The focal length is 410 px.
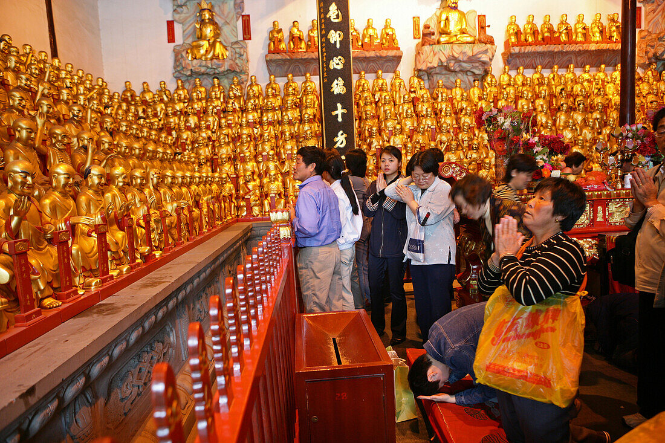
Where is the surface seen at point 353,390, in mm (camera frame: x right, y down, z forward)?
(67, 546, 1307)

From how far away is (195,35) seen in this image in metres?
7.19

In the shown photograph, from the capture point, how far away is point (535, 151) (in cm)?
315

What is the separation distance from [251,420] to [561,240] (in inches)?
40.7

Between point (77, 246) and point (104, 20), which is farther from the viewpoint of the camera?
point (104, 20)

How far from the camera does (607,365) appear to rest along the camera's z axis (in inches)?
95.0

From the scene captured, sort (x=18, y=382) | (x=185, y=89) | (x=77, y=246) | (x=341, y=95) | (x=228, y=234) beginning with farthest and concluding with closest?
(x=185, y=89) → (x=341, y=95) → (x=228, y=234) → (x=77, y=246) → (x=18, y=382)

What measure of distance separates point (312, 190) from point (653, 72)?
8.30 m

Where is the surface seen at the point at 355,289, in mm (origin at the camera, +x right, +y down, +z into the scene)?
(199, 578, 3459)

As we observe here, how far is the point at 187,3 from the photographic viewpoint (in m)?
7.17

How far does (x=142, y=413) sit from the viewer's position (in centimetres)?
158

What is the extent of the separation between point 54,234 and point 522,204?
1.88 metres

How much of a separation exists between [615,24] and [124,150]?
8592 mm

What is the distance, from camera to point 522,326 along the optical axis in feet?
4.17

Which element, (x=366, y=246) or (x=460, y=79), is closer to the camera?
(x=366, y=246)

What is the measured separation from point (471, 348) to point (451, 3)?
7.30m

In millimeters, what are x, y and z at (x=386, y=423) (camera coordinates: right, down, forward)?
(175, 661, 1326)

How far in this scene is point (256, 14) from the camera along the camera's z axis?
24.2 feet

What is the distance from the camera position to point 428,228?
2.38 metres

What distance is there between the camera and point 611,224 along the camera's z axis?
330cm

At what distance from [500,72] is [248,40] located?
4.74m

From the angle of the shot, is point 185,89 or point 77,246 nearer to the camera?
point 77,246

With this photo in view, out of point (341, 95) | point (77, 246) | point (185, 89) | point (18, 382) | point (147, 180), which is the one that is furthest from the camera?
point (185, 89)
